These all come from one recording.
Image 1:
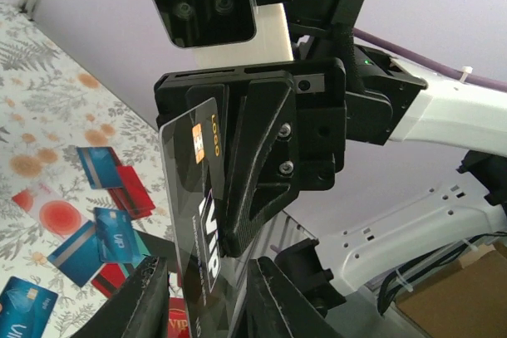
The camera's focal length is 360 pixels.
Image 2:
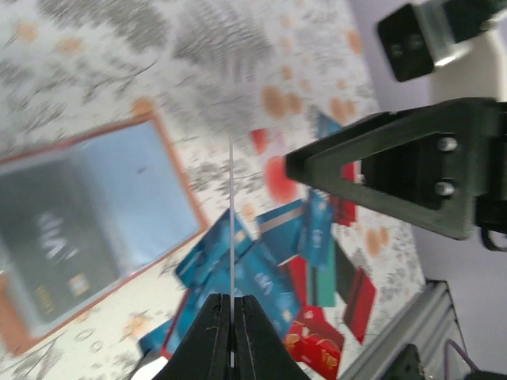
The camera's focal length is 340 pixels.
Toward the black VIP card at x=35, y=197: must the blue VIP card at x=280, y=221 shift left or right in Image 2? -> left
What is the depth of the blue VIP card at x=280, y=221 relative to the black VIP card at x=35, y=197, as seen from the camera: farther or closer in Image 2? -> farther
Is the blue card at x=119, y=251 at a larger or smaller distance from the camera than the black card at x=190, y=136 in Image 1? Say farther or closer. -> farther
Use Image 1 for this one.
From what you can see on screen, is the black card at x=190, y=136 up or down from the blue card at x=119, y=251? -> up
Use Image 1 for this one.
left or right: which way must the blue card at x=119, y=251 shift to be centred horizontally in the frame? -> right
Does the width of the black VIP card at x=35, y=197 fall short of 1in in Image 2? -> Nope
